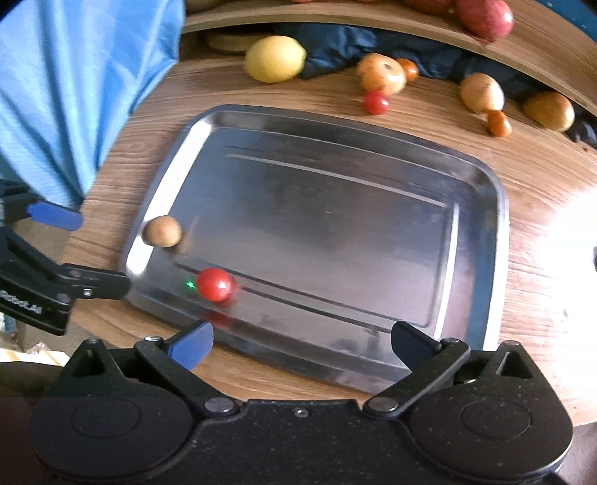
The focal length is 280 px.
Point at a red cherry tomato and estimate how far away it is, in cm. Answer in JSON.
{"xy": [214, 284], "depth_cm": 18.9}
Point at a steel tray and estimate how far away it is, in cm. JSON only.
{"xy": [492, 194], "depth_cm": 19.2}
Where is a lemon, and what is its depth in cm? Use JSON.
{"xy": [275, 59], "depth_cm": 22.8}
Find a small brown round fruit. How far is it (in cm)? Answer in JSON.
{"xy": [163, 231], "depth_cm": 20.4}
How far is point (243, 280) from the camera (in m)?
0.203
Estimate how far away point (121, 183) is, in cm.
24.6
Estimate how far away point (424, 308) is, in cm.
18.5
